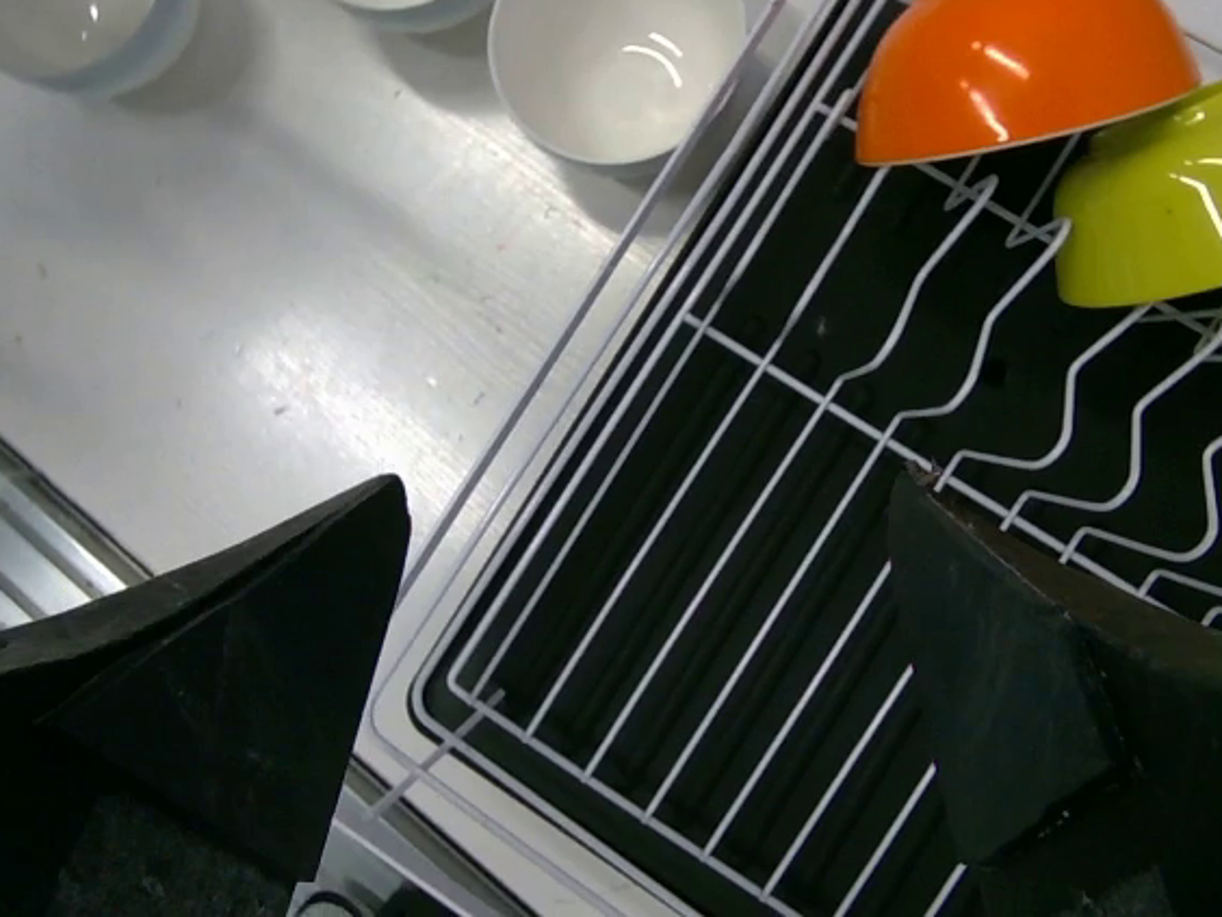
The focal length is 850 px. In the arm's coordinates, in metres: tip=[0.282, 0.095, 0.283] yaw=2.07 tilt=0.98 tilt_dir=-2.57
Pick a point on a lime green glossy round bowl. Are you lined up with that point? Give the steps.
Lime green glossy round bowl: at (1216, 189)
Where the gripper would land, going straight down: (723, 486)
Gap right in the image ≈ 0.159 m
Gap up in the image ≈ 0.092 m
Image right, in the arm's axes = (cos(yaw), sin(yaw)) = (cos(2.07), sin(2.07)) = (-0.479, 0.878)
Image up, in the arm's axes = (-sin(yaw), cos(yaw)) = (-0.878, -0.479)
Move = gap right × image right + gap up × image up = 0.159 × (-0.479, 0.878) + 0.092 × (-0.878, -0.479) = (-0.157, 0.096) m
Target = tip + move = (0.282, 0.095) + (-0.157, 0.096) = (0.125, 0.191) m
Length of the move = √((-0.157)² + 0.096²) = 0.184 m
Lined up (within 0.02 m)? 0.184 ≥ 0.02, so no
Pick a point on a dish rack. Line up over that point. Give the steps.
Dish rack: at (668, 662)
Where the gripper would land, going straight down: (723, 486)
Gap right in the image ≈ -0.024 m
Gap up in the image ≈ -0.075 m
Image right, in the arm's axes = (cos(yaw), sin(yaw)) = (cos(2.07), sin(2.07)) = (-0.479, 0.878)
Image up, in the arm's axes = (-sin(yaw), cos(yaw)) = (-0.878, -0.479)
Move = gap right × image right + gap up × image up = -0.024 × (-0.479, 0.878) + (-0.075) × (-0.878, -0.479) = (0.077, 0.015) m
Target = tip + move = (0.282, 0.095) + (0.077, 0.015) = (0.359, 0.110) m
Length of the move = √(0.077² + 0.015²) = 0.078 m
Lined up before the move (within 0.02 m)? 0.078 ≥ 0.02, so no
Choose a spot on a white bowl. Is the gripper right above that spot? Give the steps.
White bowl: at (620, 22)
Where the gripper would land, going straight down: (723, 486)
Gap right in the image ≈ -0.050 m
Gap up in the image ≈ 0.223 m
Image right, in the arm's axes = (cos(yaw), sin(yaw)) = (cos(2.07), sin(2.07)) = (-0.479, 0.878)
Image up, in the arm's axes = (-sin(yaw), cos(yaw)) = (-0.878, -0.479)
Move = gap right × image right + gap up × image up = -0.050 × (-0.479, 0.878) + 0.223 × (-0.878, -0.479) = (-0.172, -0.151) m
Target = tip + move = (0.282, 0.095) + (-0.172, -0.151) = (0.110, -0.056) m
Length of the move = √((-0.172)² + (-0.151)²) = 0.229 m
Lined up (within 0.02 m)? 0.229 ≥ 0.02, so no
